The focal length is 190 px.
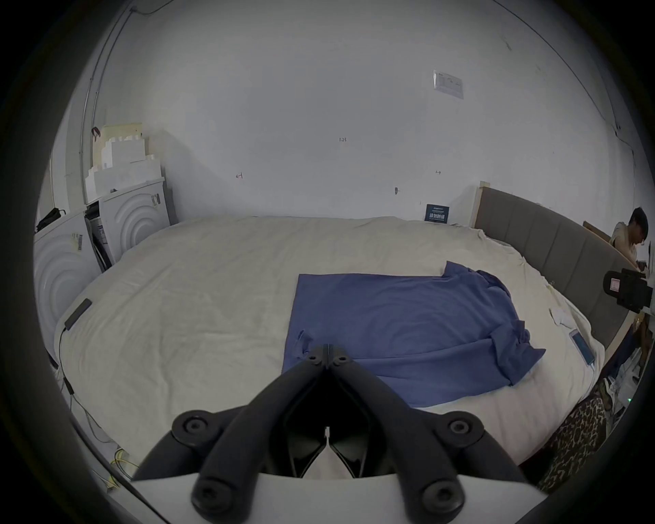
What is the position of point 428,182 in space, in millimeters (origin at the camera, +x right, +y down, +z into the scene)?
(638, -506, 1051)

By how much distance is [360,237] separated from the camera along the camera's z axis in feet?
2.656

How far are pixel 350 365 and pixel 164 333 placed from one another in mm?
456

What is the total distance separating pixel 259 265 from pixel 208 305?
212mm

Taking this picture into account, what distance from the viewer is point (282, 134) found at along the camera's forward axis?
37.69 inches

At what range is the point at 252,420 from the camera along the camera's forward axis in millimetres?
46

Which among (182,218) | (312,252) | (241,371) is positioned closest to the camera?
(241,371)

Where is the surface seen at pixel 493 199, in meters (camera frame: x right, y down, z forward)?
(0.984, -0.374, 0.830)

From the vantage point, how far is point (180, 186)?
1.094 meters

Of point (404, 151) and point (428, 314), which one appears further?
point (404, 151)

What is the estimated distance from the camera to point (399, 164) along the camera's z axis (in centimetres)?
101.6

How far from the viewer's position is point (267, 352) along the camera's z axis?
317 mm

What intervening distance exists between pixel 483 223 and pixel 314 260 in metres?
1.093

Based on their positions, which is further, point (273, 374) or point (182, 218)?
point (182, 218)

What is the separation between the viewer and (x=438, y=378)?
266mm

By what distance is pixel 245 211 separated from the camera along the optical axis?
1185mm

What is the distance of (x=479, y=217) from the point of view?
0.987m

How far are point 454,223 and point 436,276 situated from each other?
0.890 metres

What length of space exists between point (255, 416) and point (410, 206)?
4.220 ft

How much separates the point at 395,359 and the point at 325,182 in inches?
40.52

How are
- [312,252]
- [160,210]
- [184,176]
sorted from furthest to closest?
[184,176]
[160,210]
[312,252]

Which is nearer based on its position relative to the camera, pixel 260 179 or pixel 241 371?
pixel 241 371

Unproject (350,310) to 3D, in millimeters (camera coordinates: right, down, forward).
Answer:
(50, 108, 422)
